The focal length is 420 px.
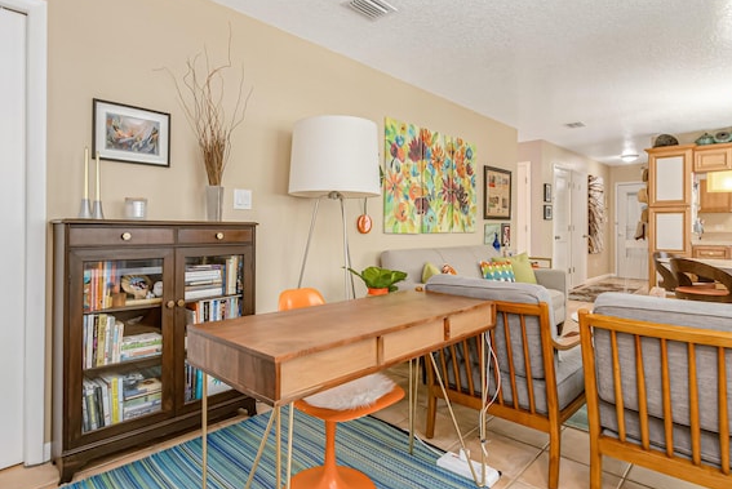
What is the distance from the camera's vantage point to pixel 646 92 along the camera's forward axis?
4333 millimetres

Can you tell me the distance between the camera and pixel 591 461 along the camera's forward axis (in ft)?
5.62

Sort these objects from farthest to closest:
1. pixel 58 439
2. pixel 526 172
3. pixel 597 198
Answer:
pixel 597 198 → pixel 526 172 → pixel 58 439

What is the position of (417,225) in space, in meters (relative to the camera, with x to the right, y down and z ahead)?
(0.49, -0.19, 4.10)

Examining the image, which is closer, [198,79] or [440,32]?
[198,79]

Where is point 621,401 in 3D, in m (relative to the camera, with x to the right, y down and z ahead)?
(0.93, 0.57, 1.59)

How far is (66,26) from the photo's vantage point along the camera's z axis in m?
1.99

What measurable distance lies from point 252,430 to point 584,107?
469 cm

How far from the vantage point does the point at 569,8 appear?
2.65 metres

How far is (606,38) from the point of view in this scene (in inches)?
121

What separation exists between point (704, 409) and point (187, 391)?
216cm

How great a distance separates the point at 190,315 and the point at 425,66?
272cm

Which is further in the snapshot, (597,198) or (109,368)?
(597,198)

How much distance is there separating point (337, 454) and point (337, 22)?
2.61 meters

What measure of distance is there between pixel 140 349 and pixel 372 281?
1.47 meters

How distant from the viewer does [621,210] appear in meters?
9.06

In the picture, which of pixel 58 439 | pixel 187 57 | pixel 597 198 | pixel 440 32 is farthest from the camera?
pixel 597 198

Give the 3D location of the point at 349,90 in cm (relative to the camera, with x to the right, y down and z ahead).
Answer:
(-14, -125, 342)

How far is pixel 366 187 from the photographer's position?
8.42 feet

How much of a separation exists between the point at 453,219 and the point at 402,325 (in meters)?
3.33

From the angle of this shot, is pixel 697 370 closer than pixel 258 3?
Yes

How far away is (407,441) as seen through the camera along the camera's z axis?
2205 mm

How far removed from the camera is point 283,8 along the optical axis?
8.61 ft
